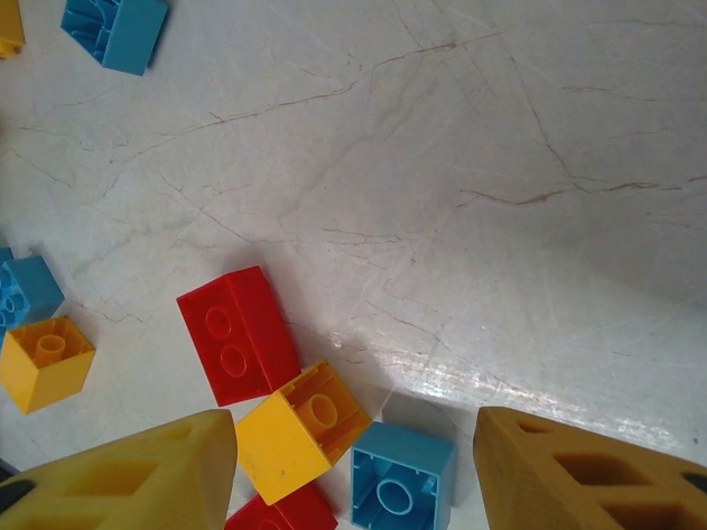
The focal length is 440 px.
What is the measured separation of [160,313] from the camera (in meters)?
0.219

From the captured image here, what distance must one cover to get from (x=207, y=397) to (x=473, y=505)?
12.9 centimetres

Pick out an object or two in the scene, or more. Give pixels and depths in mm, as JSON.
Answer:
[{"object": "blue brick", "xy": [402, 481], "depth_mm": 145}, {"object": "yellow brick", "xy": [301, 428], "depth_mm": 148}, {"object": "red brick", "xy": [238, 333], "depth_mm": 168}]

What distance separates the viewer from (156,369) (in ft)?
0.747

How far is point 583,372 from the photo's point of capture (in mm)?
134

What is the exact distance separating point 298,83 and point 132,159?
10.0 cm

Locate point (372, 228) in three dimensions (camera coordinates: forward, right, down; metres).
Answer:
(0.158, 0.007, -0.013)

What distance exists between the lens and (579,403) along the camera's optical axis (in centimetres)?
13.6

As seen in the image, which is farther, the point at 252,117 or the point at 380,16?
the point at 252,117

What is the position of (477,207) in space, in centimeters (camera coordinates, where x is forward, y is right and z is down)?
(14.0, 3.9, -1.8)

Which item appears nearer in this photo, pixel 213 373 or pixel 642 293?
pixel 642 293

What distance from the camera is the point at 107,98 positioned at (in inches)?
8.27

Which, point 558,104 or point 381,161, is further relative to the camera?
point 381,161

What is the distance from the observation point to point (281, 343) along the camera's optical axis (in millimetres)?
174

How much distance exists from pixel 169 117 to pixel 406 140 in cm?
11.2

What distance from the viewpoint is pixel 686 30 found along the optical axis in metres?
0.110

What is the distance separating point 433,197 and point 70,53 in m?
0.202

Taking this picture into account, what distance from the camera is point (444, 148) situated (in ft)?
0.464
